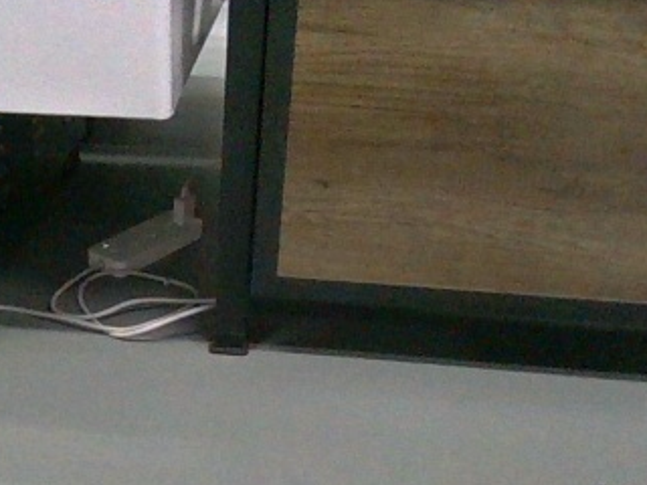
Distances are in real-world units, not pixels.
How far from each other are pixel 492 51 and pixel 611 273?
321 millimetres

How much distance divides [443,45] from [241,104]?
227 millimetres

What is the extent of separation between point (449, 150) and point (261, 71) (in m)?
0.23

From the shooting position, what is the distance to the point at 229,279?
1.04 metres

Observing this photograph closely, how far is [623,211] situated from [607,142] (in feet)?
0.29

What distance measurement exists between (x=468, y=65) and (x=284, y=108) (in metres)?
0.20

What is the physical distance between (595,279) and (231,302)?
0.45m

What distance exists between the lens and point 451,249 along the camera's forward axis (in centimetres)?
102.8

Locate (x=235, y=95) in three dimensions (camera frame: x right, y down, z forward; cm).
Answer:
(-10.2, -16.5, 93.8)

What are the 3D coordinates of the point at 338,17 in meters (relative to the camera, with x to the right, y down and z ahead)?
(0.012, -0.239, 0.909)

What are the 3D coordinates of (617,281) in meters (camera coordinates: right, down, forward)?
(0.357, 0.052, 1.054)

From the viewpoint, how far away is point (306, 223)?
3.306ft

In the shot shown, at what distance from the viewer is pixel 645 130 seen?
97.1 cm

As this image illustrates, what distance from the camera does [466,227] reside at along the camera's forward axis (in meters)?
1.02

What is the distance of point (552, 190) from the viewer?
99.9 centimetres

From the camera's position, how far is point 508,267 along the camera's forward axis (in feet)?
3.42

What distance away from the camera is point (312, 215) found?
1.00 metres

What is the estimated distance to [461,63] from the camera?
0.93 meters
